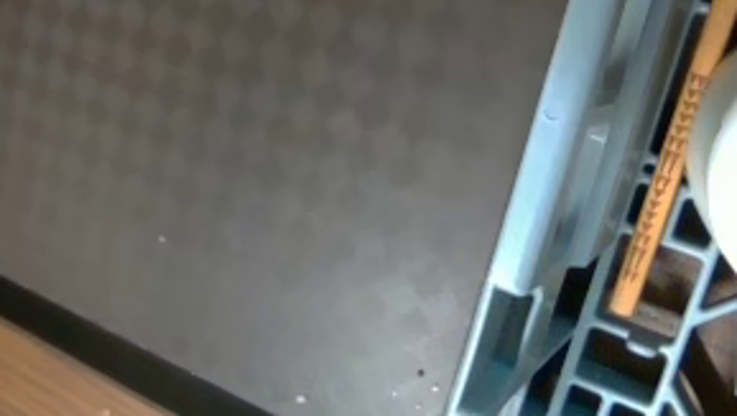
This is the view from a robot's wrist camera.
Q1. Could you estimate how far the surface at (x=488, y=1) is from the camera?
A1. 0.27 meters.

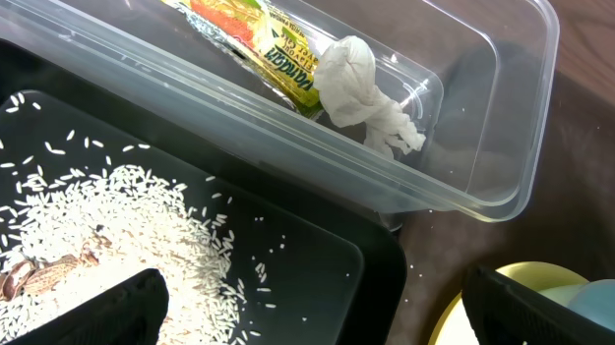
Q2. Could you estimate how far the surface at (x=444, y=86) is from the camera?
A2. 0.25 meters.

